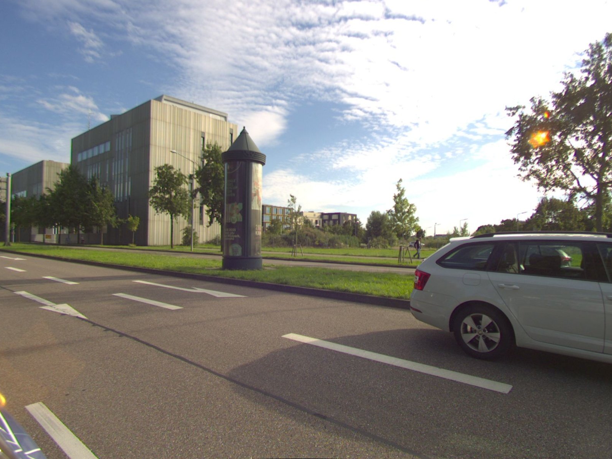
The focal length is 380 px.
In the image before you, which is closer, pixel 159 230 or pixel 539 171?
pixel 539 171

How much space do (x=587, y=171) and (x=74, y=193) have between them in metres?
66.0

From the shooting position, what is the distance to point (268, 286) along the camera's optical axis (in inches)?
399

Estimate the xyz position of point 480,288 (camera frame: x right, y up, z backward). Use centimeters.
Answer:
(202, -67, -443)

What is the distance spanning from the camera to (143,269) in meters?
14.9

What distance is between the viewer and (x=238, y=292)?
980 cm

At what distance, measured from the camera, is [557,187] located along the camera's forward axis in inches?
847

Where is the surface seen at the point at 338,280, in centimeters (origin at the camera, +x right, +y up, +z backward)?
(92, -139, -1081)

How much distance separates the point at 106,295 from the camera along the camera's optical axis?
9303 millimetres

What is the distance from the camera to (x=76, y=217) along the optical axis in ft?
200

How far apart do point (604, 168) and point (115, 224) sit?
59.6 meters

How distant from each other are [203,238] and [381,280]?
62386 millimetres

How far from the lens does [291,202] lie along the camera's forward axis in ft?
100

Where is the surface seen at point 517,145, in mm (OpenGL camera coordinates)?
(11601, 4505, -21011)

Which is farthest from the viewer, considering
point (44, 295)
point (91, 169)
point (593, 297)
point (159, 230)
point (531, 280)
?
point (91, 169)

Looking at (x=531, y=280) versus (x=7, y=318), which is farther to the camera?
(x=7, y=318)

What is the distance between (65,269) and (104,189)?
5564cm

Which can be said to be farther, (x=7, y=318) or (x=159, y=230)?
(x=159, y=230)

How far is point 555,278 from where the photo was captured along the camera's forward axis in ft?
13.2

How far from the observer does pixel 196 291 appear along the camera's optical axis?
9884mm

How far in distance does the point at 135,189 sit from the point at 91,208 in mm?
8884

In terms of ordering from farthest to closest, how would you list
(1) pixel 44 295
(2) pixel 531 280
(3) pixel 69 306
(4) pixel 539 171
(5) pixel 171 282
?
(4) pixel 539 171
(5) pixel 171 282
(1) pixel 44 295
(3) pixel 69 306
(2) pixel 531 280

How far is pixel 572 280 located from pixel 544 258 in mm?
802
